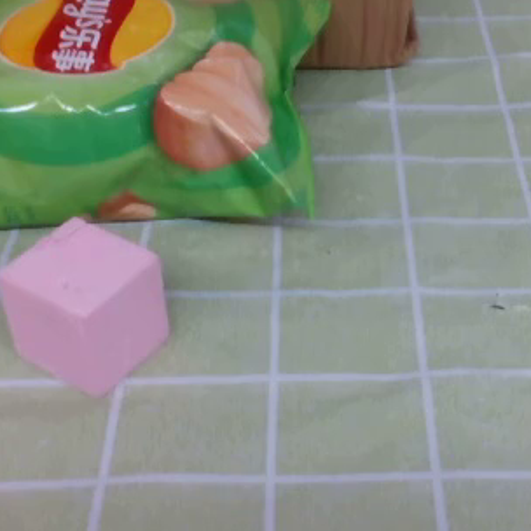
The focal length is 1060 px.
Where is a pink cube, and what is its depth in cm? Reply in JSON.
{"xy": [84, 292], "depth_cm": 31.9}
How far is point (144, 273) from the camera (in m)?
0.328
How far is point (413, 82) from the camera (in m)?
0.481
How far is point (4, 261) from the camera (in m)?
0.384
